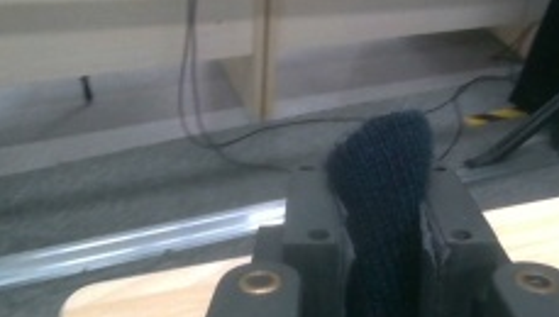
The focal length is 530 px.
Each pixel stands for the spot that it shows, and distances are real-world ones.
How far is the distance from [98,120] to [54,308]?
65.2cm

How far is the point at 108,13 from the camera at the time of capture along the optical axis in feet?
4.215

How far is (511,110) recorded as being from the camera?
1792 millimetres

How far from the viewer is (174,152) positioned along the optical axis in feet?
5.036

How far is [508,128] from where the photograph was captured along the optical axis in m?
1.725

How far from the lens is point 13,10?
3.967 ft

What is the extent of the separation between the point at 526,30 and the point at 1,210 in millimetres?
1892

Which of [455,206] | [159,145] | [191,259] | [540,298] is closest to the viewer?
[540,298]

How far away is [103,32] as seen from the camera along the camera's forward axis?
1.308 m

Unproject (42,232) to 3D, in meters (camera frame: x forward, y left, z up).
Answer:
(1.287, 0.555, -0.176)

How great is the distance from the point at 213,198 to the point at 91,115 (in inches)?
20.19

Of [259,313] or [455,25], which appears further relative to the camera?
[455,25]

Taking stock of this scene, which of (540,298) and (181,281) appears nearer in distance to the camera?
(540,298)

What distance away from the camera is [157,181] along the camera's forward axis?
4.729ft

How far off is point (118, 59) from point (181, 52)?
159 millimetres

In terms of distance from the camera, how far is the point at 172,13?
1.337 metres

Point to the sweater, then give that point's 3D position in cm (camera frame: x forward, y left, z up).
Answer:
(386,191), at (9.3, -1.9, -0.6)

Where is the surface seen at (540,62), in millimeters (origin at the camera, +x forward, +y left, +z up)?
(1502, -767, 283)
